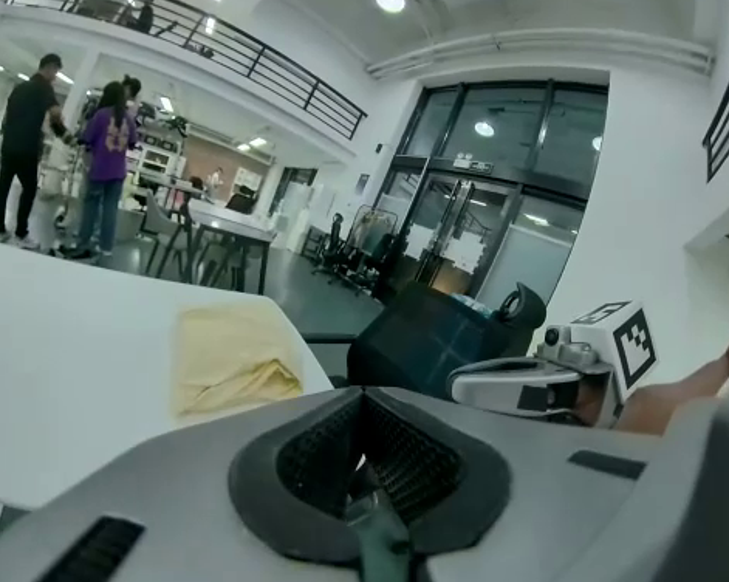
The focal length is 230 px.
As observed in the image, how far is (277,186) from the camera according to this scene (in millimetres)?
6849

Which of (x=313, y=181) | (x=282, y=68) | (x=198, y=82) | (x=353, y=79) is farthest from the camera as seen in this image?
(x=313, y=181)

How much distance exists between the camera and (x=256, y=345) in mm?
406

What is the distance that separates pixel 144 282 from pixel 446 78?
5455mm

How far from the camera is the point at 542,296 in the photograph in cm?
249.3

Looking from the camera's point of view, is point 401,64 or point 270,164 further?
point 270,164

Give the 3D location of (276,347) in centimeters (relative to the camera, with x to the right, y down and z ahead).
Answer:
(-16.7, 10.9, 42.6)

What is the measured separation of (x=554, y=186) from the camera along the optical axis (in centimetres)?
234.1

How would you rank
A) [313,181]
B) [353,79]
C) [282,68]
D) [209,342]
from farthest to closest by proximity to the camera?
[313,181] → [353,79] → [282,68] → [209,342]

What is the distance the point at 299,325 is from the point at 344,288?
1.901 metres

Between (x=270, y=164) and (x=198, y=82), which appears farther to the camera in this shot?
(x=270, y=164)

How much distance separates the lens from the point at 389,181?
14.744ft

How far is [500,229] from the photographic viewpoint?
2865 millimetres

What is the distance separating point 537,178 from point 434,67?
3230 millimetres

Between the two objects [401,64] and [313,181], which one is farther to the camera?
[313,181]

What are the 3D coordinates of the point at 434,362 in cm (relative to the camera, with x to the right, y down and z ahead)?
(24.9, 26.0, 81.1)

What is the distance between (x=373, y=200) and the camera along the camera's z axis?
14.929ft

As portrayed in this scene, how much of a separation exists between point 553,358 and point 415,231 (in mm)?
3891

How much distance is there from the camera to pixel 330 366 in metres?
1.899

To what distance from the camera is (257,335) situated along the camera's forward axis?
0.439 metres

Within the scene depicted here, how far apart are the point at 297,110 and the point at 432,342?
487.6 cm

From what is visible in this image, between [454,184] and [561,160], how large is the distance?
1628 millimetres

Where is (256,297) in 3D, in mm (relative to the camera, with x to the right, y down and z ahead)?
(-356, 26, 730)
